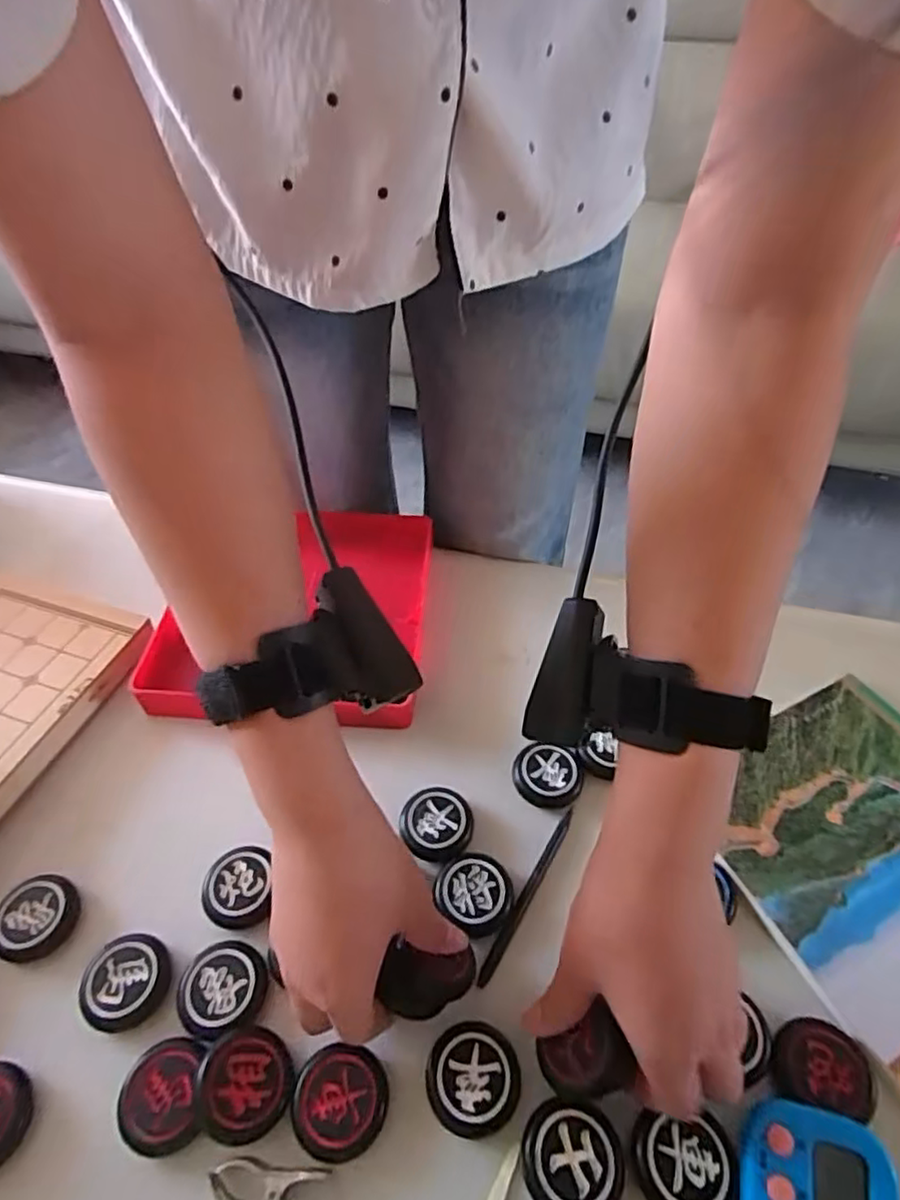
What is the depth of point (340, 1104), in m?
0.30
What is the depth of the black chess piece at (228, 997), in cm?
34.0
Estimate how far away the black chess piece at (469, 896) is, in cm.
37.3
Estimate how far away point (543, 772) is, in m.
0.41
